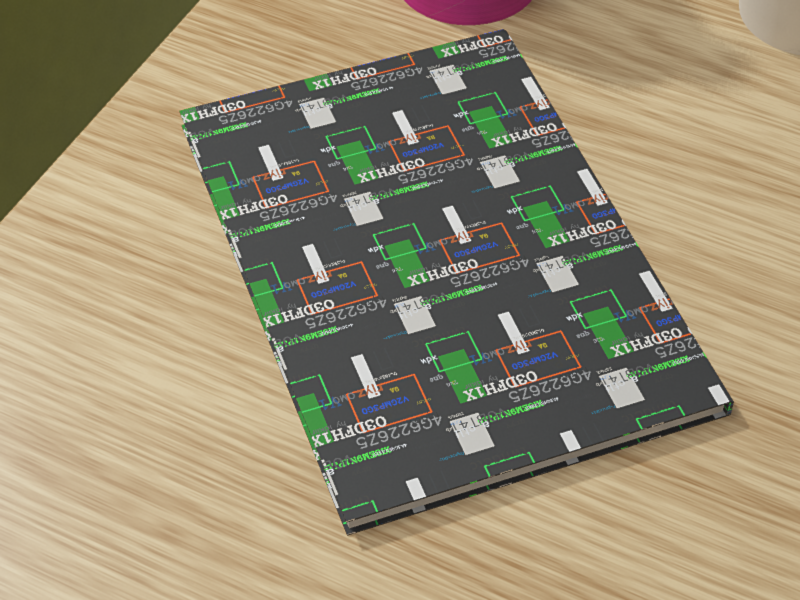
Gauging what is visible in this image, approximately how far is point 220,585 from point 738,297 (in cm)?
22.8

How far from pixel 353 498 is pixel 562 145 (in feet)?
0.621

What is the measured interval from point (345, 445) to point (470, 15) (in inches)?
9.40

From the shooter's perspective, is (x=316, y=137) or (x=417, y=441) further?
(x=316, y=137)

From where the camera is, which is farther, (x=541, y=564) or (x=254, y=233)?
(x=254, y=233)

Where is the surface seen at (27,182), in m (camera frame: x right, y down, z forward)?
(-0.269, -0.085, 1.226)

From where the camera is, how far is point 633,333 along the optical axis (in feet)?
2.063

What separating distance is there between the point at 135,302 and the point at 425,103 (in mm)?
150

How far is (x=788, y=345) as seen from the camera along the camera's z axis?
63.6cm

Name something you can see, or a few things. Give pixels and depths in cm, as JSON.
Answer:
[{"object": "book", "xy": [443, 279], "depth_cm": 64.7}]

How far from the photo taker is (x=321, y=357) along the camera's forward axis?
623 millimetres

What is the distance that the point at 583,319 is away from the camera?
0.633 meters

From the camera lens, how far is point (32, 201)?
0.687 m

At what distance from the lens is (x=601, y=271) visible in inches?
25.53

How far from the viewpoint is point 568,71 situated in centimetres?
73.5

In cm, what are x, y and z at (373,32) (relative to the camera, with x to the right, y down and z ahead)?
(-1.2, -11.8, 75.2)

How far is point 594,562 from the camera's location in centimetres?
57.7
